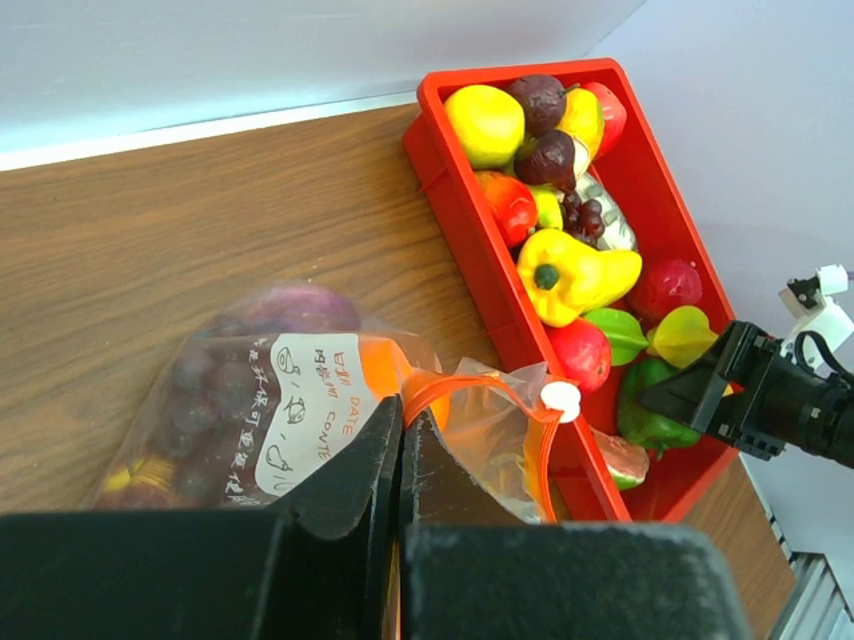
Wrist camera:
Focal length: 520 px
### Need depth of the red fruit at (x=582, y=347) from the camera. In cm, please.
roughly 43.9 cm

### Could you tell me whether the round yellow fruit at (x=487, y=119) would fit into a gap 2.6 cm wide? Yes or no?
no

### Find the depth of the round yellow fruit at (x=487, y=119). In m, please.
roughly 0.427 m

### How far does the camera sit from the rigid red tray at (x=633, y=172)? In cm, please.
roughly 59.1 cm

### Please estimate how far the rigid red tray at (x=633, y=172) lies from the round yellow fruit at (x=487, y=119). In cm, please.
roughly 24.5 cm

